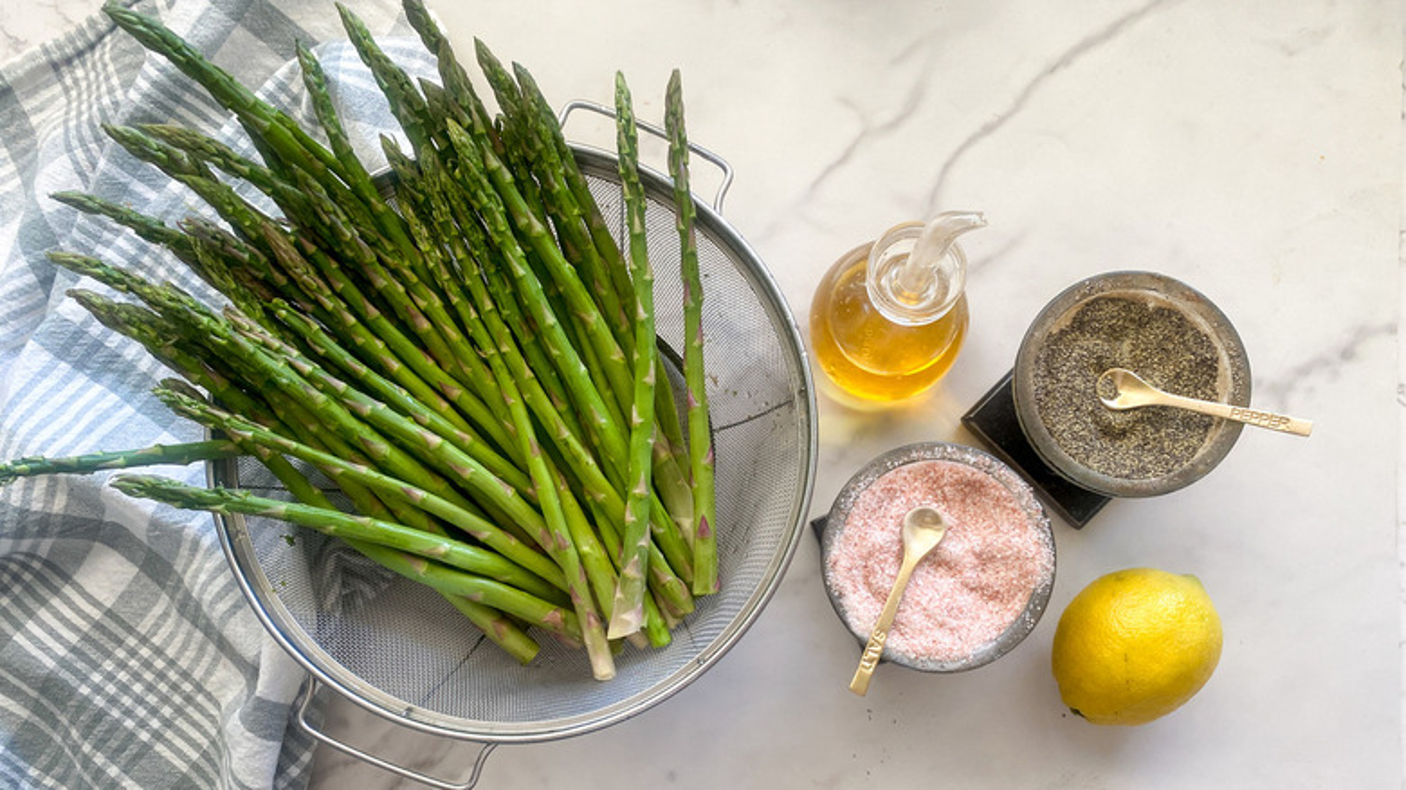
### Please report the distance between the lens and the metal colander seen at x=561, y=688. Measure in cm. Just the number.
62.0

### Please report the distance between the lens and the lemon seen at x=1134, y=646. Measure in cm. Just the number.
59.1

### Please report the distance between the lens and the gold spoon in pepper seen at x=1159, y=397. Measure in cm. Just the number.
60.1

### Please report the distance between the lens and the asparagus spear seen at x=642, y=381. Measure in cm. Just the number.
57.9

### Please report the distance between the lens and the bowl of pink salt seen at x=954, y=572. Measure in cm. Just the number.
61.0

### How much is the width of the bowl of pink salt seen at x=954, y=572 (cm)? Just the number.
9.4

